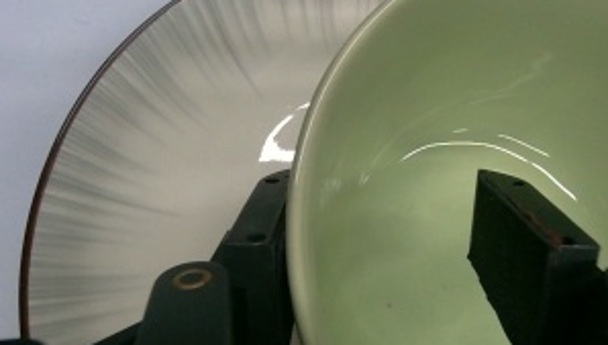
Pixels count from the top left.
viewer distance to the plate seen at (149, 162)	125 millimeters.
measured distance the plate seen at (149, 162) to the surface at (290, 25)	59 millimeters.
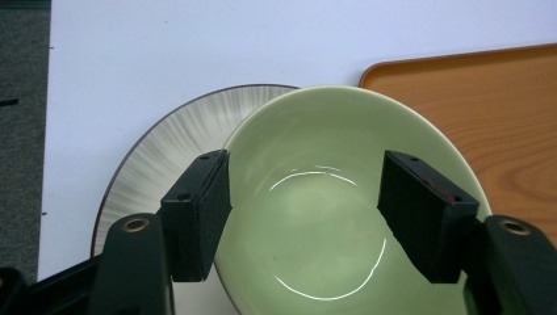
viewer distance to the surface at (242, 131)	110 millimeters.
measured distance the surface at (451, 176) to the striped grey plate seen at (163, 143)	152 millimeters.
